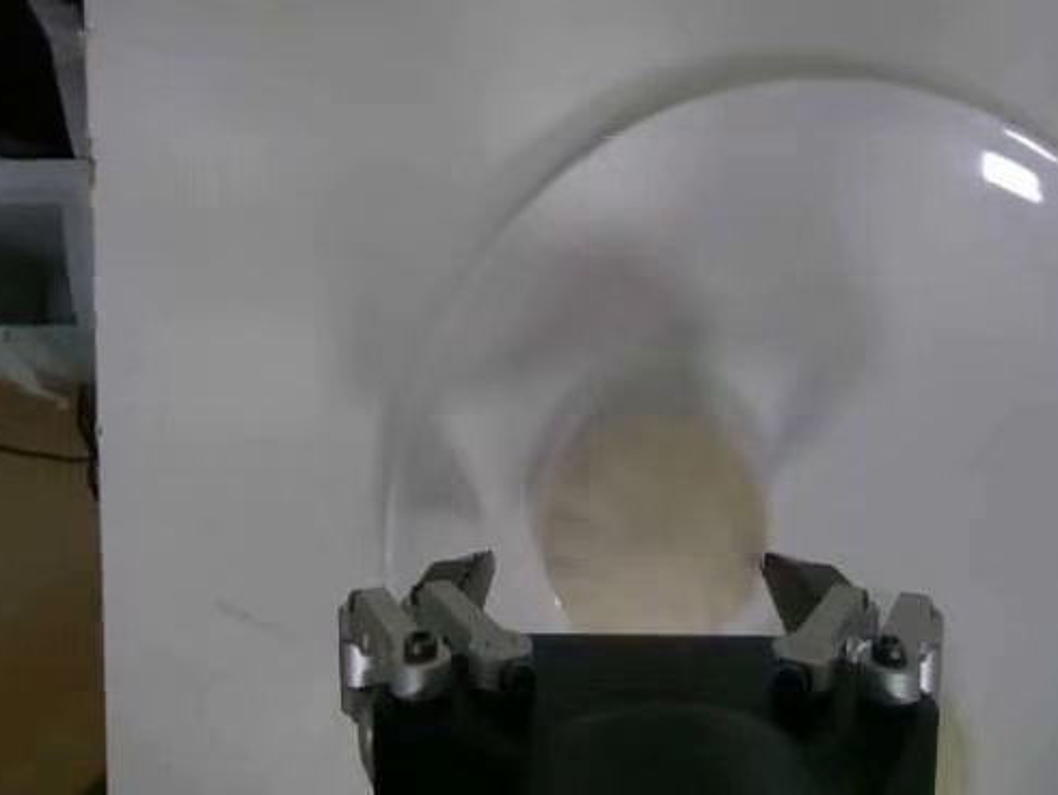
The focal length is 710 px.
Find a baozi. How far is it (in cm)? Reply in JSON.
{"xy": [650, 519], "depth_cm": 26.0}
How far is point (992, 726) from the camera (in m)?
0.280
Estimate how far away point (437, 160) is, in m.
0.259
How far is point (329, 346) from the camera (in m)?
0.255
